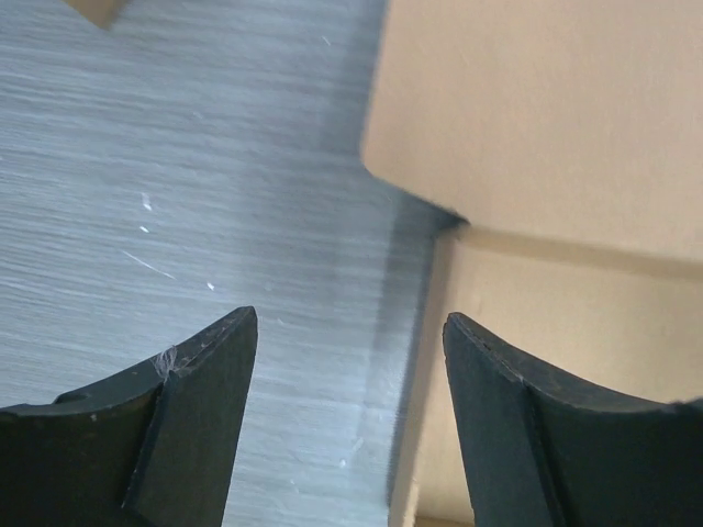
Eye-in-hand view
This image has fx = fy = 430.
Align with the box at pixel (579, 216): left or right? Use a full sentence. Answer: Horizontally, the box at pixel (579, 216) is offset from the gripper to the right.
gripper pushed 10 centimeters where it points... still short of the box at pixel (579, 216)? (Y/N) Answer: N
